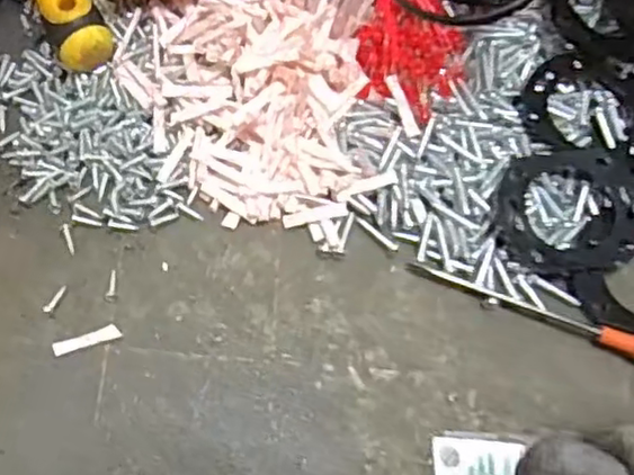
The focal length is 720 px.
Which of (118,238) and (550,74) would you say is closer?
(118,238)

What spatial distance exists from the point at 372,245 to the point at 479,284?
0.149 ft

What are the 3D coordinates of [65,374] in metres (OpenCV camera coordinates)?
(-0.101, 0.055, 0.283)

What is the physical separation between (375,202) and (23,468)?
18.1cm

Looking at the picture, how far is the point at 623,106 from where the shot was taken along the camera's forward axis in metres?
0.345

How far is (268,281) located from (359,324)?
0.041 m

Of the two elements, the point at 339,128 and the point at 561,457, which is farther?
the point at 339,128

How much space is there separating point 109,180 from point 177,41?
0.246 ft

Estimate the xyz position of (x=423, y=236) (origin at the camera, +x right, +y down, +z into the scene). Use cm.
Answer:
(4.4, -0.1, 31.8)

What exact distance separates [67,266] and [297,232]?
0.101 metres

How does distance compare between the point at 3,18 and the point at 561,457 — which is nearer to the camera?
the point at 561,457

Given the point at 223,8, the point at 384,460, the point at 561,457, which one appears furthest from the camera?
the point at 223,8

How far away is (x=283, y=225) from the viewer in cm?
31.8

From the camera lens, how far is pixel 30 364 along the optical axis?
11.15 inches

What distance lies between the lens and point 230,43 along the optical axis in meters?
0.317

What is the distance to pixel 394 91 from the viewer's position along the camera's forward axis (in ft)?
1.067

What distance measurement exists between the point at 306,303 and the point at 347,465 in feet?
0.211

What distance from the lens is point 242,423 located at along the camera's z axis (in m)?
0.287

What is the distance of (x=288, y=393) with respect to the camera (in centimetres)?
29.4

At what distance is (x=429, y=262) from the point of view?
0.316m

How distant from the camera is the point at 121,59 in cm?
32.7

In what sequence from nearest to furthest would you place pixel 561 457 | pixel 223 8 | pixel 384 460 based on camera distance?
pixel 561 457, pixel 384 460, pixel 223 8

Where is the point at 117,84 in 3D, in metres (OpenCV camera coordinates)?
(-0.093, -0.072, 0.325)
